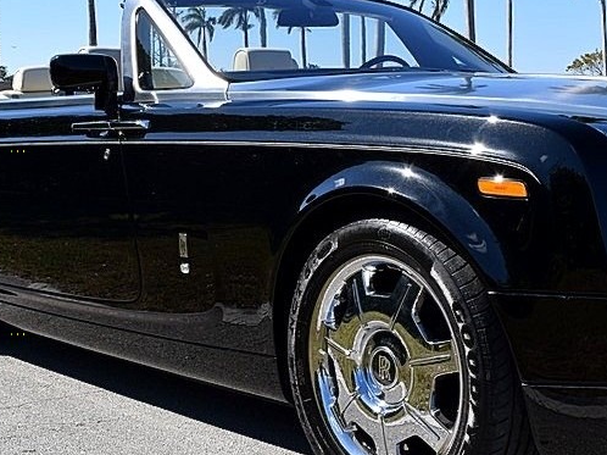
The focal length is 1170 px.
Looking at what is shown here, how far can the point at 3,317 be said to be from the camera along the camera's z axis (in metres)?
5.29

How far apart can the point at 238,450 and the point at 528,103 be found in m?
1.60

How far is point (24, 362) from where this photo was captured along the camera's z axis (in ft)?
18.2

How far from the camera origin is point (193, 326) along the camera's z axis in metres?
4.02

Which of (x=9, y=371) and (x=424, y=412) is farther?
(x=9, y=371)

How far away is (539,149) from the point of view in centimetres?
294

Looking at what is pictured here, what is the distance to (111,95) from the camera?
4.39m

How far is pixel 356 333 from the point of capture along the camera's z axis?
342 cm

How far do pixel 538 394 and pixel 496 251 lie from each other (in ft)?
1.23

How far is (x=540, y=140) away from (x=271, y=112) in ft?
3.56

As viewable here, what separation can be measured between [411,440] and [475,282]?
577 millimetres

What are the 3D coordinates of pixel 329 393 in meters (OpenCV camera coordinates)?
(0.08, 0.49, 3.51)

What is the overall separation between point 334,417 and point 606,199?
3.69ft

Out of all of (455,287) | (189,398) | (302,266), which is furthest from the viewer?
(189,398)

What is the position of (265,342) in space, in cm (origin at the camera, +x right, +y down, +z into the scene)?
(-12, 36, 374)

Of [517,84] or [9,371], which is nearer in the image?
[517,84]

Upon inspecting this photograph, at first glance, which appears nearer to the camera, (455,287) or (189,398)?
(455,287)

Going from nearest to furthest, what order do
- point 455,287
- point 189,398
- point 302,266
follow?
point 455,287
point 302,266
point 189,398

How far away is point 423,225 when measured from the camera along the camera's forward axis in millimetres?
3183

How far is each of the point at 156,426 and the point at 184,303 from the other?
59 cm

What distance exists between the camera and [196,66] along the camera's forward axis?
14.0 ft

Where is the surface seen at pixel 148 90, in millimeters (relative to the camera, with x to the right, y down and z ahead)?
(-574, -508, 4386)

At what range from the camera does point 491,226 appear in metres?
3.00
